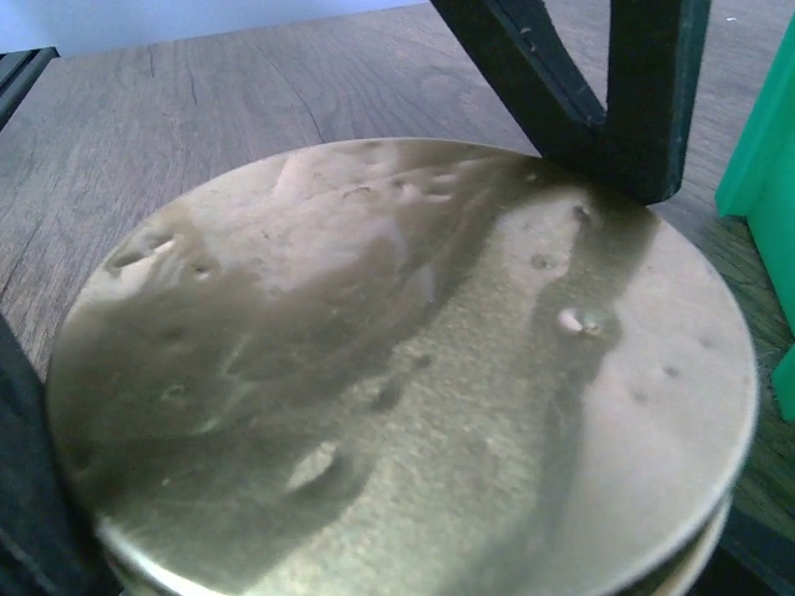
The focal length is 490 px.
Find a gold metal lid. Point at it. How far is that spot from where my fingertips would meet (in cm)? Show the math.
Where the fingertips would meet: at (403, 472), depth: about 9.5 cm
Gold metal lid: at (417, 366), depth: about 5.2 cm
Ahead = object depth - fingertip depth = 5.2 - 9.5 = -4.3 cm
Right of the fingertips: about 0.1 cm
Down from the fingertips: about -2.7 cm
Straight-line distance = sqrt(ahead^2 + right^2 + down^2) = sqrt((-4.3)^2 + 0.1^2 + (-2.7)^2) = 5.1 cm
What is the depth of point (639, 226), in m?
0.068
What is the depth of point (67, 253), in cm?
19.4
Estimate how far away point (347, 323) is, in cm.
5.7
